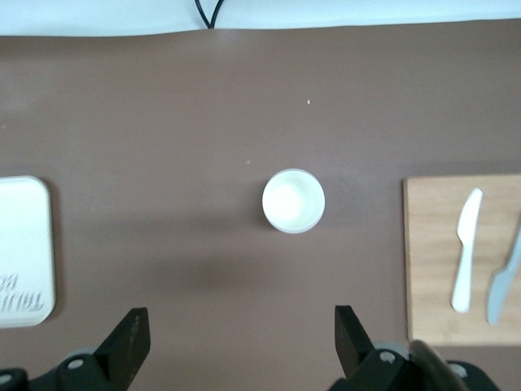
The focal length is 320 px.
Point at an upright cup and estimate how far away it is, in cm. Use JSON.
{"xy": [292, 201], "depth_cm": 45.7}
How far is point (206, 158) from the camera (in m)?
0.473
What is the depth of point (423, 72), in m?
0.467
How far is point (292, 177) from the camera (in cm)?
43.0
